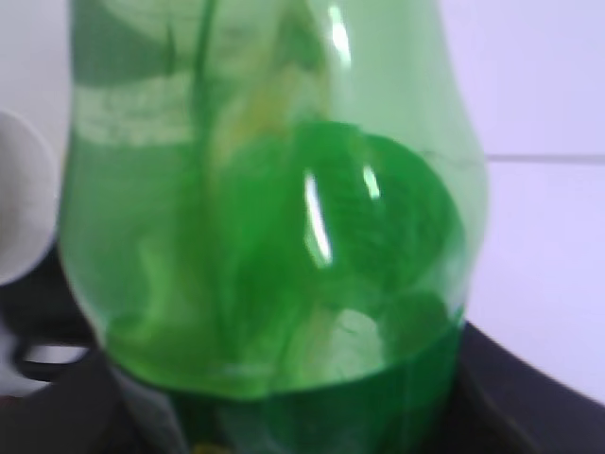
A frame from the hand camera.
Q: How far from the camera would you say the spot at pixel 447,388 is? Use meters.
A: Approximately 0.077 metres.
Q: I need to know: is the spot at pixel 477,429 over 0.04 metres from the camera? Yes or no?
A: Yes.
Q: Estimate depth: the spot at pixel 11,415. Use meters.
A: Approximately 0.063 metres.
